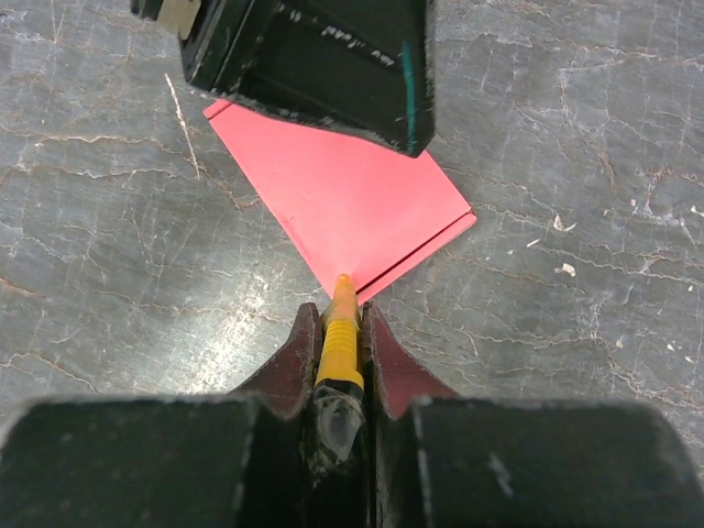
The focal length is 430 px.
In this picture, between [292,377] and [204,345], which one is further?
[204,345]

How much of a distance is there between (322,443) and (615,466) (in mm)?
51

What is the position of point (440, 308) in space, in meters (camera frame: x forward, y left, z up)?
(0.230, -0.048, -0.023)

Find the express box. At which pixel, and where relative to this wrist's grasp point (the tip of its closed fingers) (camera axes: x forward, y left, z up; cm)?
[352,198], offset (6.1, -0.3, 5.0)

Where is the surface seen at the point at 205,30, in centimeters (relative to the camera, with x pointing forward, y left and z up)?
(9.1, 3.1, 5.0)

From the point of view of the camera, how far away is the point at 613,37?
242 mm

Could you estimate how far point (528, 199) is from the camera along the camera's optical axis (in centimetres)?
23.4

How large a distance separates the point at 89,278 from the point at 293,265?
0.117m

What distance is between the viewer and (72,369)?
237 mm

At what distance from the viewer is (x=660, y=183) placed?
0.231 meters

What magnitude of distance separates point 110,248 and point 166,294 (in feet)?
0.143

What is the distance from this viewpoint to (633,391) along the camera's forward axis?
0.720 feet

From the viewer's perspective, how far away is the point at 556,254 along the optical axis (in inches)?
9.04

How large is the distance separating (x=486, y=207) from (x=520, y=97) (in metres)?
0.067

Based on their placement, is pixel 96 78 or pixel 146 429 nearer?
pixel 146 429

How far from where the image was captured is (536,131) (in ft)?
0.781

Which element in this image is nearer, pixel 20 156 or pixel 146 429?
pixel 146 429

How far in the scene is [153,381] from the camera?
0.234m
